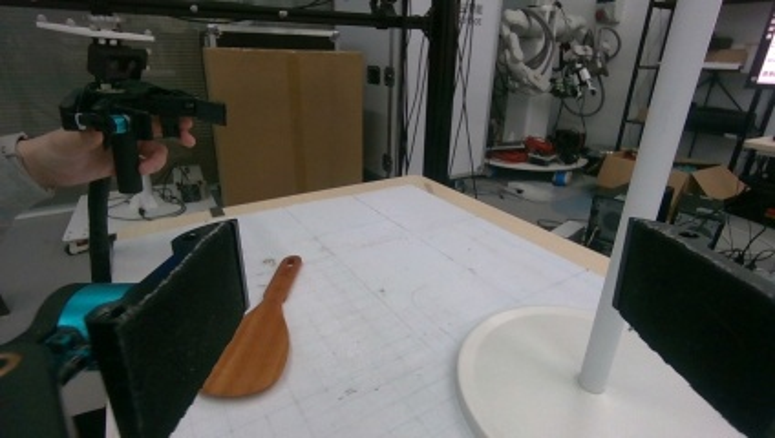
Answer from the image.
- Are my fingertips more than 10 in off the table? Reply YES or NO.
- NO
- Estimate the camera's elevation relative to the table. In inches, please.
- 9.6 in
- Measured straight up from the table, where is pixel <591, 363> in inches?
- 1.3 in
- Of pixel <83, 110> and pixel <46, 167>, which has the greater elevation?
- pixel <83, 110>
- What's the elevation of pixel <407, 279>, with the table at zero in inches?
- 0.0 in
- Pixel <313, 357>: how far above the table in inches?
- 0.0 in
